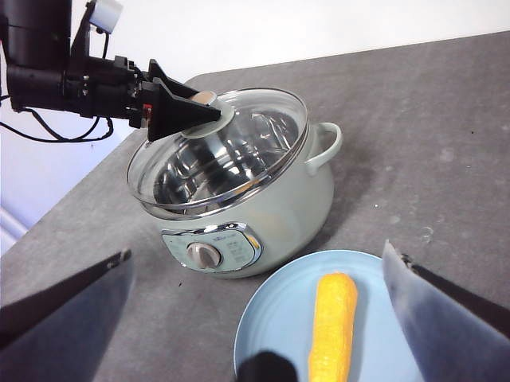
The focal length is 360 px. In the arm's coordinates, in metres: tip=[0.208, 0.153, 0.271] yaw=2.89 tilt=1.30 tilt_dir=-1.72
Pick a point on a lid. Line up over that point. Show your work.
Lid: at (220, 151)
Going straight down, the gripper lands: below the picture
Error right in the picture ≈ -0.119 m
Error up in the picture ≈ 0.378 m
Picture right, in the arm's axes = (cos(yaw), sin(yaw)) = (cos(2.89), sin(2.89)) = (-0.969, 0.249)
Picture up, in the arm's axes = (-sin(yaw), cos(yaw)) = (-0.249, -0.969)
Move = error right · picture right + error up · picture up = -0.119 · (-0.969, 0.249) + 0.378 · (-0.249, -0.969) = (0.021, -0.396) m
New position = tip + move = (0.208, 0.153) + (0.021, -0.396) = (0.229, -0.243) m
Length of the move = √(0.021² + (-0.396)²) = 0.397 m
Already lined up (within 0.02 m)? 0.397 ≥ 0.02, so no
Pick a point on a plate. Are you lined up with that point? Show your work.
Plate: at (272, 317)
Going straight down, the gripper lands: below the picture
Error right in the picture ≈ -0.071 m
Error up in the picture ≈ 0.141 m
Picture right, in the arm's axes = (cos(yaw), sin(yaw)) = (cos(2.89), sin(2.89)) = (-0.969, 0.249)
Picture up, in the arm's axes = (-sin(yaw), cos(yaw)) = (-0.249, -0.969)
Move = error right · picture right + error up · picture up = -0.071 · (-0.969, 0.249) + 0.141 · (-0.249, -0.969) = (0.034, -0.154) m
New position = tip + move = (0.208, 0.153) + (0.034, -0.154) = (0.242, -0.001) m
Length of the move = √(0.034² + (-0.154)²) = 0.158 m
Lined up (within 0.02 m)? 0.158 ≥ 0.02, so no
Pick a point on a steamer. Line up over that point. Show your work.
Steamer: at (256, 208)
Going straight down, the gripper lands: below the picture
Error right in the picture ≈ -0.052 m
Error up in the picture ≈ 0.196 m
Picture right, in the arm's axes = (cos(yaw), sin(yaw)) = (cos(2.89), sin(2.89)) = (-0.969, 0.249)
Picture up, in the arm's axes = (-sin(yaw), cos(yaw)) = (-0.249, -0.969)
Move = error right · picture right + error up · picture up = -0.052 · (-0.969, 0.249) + 0.196 · (-0.249, -0.969) = (0.002, -0.203) m
New position = tip + move = (0.208, 0.153) + (0.002, -0.203) = (0.210, -0.050) m
Length of the move = √(0.002² + (-0.203)²) = 0.203 m
Already lined up (within 0.02 m)? 0.203 ≥ 0.02, so no
